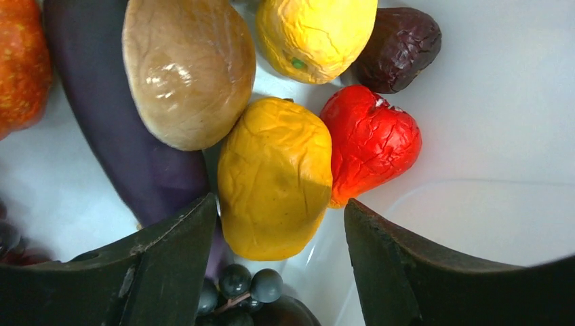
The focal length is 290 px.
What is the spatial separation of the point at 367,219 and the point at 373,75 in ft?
0.30

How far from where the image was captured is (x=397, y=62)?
0.15 metres

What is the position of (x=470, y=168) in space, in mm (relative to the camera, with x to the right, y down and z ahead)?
(92, 1, 141)

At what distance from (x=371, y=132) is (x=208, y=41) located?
0.09 m

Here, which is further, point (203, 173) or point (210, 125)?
point (203, 173)

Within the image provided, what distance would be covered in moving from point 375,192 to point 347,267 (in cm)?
5.6

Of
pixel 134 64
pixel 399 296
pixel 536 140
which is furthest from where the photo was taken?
pixel 536 140

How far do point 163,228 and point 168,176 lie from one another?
0.04m

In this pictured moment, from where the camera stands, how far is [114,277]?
0.204 ft

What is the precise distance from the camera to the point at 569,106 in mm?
111

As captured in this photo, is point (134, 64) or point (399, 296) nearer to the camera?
point (399, 296)

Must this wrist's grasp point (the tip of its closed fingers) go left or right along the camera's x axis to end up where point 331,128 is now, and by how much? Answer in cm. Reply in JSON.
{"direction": "right", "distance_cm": 2.8}

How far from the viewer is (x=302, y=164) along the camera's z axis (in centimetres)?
13.8

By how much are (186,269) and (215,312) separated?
0.238ft

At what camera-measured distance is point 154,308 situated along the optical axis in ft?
0.27

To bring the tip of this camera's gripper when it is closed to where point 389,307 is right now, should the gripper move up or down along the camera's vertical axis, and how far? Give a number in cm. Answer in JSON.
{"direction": "down", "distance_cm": 2.2}

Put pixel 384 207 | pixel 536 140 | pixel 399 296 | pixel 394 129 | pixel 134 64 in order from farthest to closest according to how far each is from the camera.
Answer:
pixel 384 207 > pixel 394 129 > pixel 536 140 > pixel 134 64 > pixel 399 296

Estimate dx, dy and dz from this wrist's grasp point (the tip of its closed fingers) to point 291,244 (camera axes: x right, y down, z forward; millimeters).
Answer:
(7, 22, 3)

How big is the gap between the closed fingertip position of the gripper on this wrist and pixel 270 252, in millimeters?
27

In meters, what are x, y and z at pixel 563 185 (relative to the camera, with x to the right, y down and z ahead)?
(0.106, 0.007, 0.109)

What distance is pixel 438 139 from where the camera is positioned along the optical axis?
159 millimetres

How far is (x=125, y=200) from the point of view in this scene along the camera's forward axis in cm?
13.9

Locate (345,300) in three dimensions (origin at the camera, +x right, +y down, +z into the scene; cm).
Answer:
(4.2, 8.9, 19.4)

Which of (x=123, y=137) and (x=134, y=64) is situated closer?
(x=134, y=64)

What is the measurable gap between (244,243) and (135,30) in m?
0.10

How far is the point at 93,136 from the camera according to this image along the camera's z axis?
0.12m

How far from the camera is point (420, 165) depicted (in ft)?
0.55
